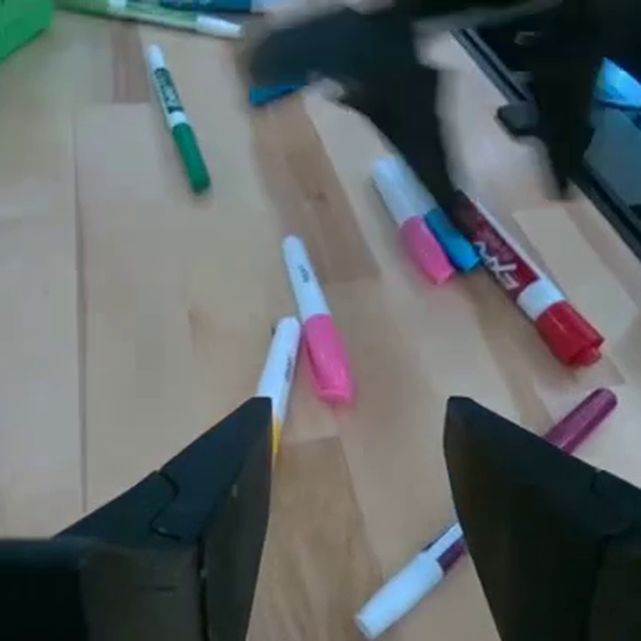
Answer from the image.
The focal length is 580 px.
- distance camera to the marker at pixel (328, 358) (centimeters): 22
